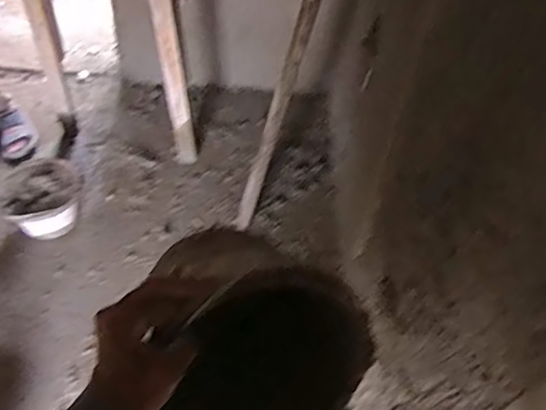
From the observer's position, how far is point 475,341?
73.1cm

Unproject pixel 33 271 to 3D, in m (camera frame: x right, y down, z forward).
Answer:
(-0.695, 0.193, 1.612)

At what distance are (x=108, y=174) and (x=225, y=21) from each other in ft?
2.298

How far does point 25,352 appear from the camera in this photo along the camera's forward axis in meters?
1.525

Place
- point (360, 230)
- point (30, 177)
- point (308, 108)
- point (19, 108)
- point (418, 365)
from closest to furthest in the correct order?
point (418, 365) → point (360, 230) → point (30, 177) → point (19, 108) → point (308, 108)

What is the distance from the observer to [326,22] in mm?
1892

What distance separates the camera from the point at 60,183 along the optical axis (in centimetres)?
165.2

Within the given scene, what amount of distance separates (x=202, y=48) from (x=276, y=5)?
1.032 feet

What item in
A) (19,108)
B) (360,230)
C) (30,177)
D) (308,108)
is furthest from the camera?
(308,108)

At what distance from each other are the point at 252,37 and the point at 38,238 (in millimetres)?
1054

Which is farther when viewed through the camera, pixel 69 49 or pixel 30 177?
pixel 69 49

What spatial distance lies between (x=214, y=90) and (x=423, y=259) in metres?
1.305

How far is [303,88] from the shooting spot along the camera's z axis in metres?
2.119

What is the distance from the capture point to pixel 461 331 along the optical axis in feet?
2.527

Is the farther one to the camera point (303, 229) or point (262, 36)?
point (262, 36)

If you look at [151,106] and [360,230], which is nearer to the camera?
[360,230]

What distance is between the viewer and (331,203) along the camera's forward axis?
1876 mm

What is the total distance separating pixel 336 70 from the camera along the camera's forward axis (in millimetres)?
2054

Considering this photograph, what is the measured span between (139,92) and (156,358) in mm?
1772

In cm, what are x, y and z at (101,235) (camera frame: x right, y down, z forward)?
(-52.9, 9.5, 172.4)

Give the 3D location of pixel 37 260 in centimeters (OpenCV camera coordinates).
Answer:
(-69.2, 16.3, 163.5)

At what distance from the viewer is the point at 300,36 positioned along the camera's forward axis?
4.112ft

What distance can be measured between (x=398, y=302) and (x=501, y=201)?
40.0 centimetres
